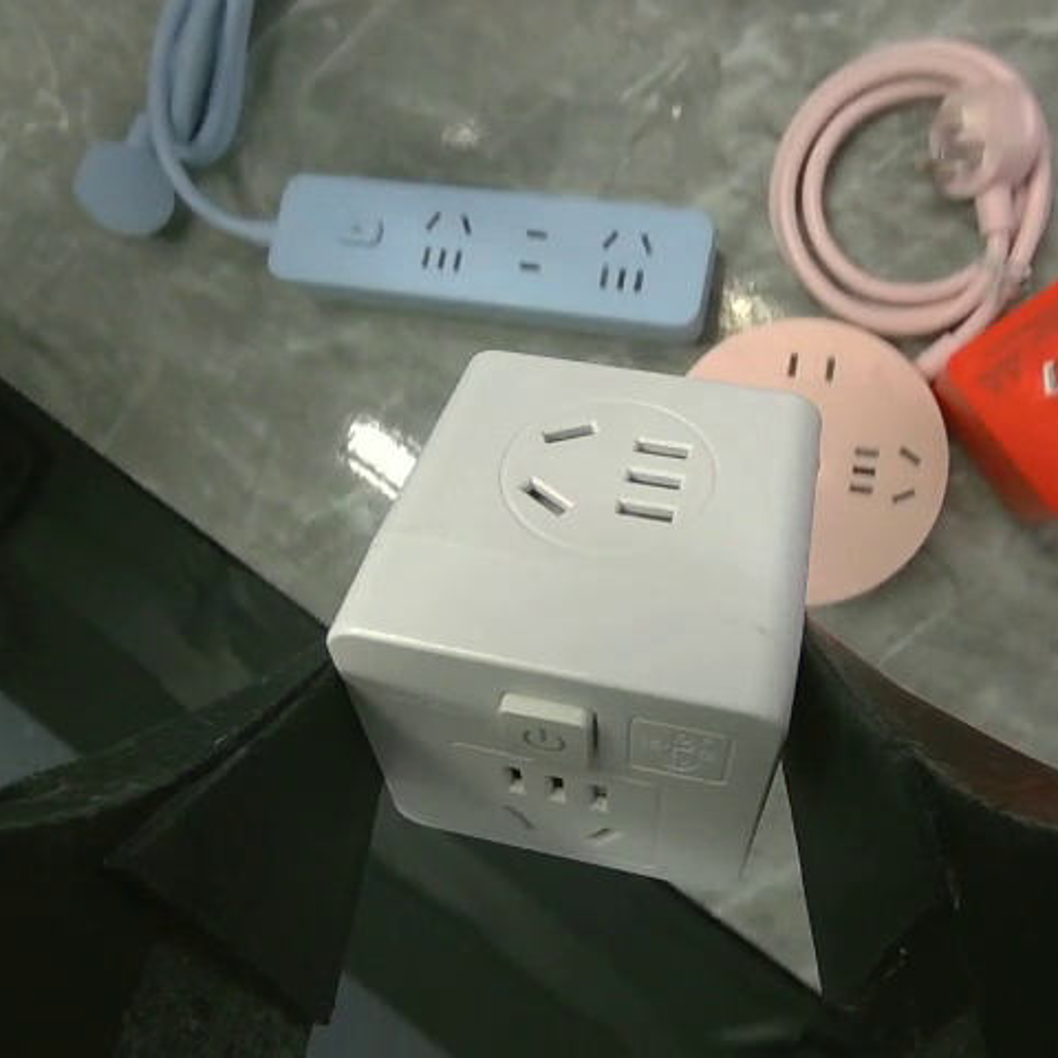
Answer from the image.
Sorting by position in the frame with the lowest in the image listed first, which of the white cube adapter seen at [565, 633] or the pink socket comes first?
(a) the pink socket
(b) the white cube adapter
b
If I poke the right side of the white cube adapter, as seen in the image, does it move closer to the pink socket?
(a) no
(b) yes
a
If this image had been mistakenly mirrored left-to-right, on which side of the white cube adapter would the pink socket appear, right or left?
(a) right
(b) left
b
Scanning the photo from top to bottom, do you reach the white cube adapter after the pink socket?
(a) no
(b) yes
b
